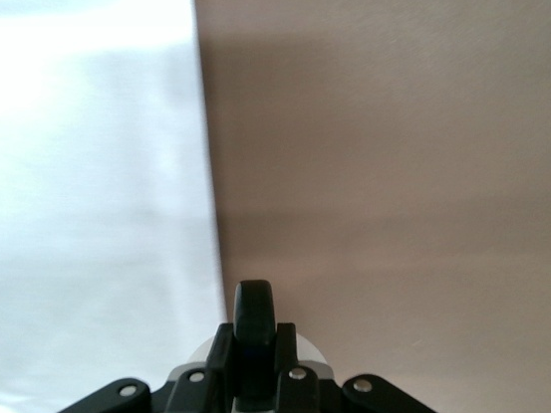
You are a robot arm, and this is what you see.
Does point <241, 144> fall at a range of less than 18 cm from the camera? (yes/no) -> No
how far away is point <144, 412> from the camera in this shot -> Around 10.8 cm
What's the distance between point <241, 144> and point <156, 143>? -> Around 5.1 cm
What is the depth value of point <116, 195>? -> Around 24.8 cm
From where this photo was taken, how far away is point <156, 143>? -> Around 23.4 cm
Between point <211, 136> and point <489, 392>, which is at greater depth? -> Point <489, 392>
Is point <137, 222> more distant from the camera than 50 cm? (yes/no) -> No
